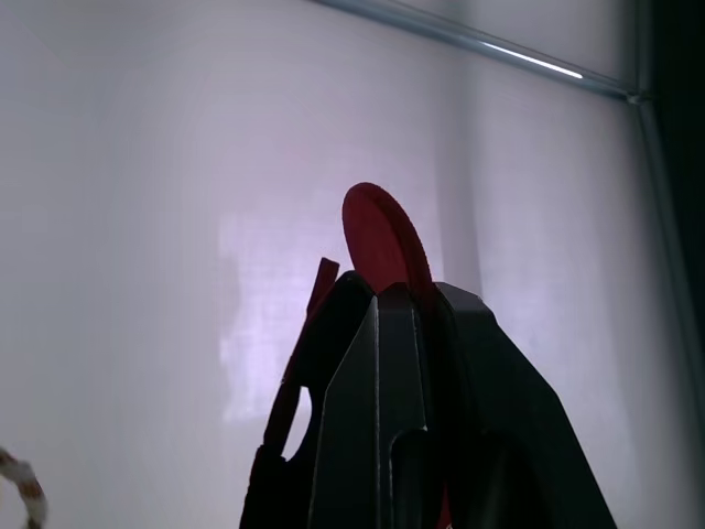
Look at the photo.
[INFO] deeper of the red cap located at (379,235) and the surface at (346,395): red cap located at (379,235)
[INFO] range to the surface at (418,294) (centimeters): 8.8
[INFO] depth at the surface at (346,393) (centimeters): 6.5
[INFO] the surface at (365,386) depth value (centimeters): 6.5
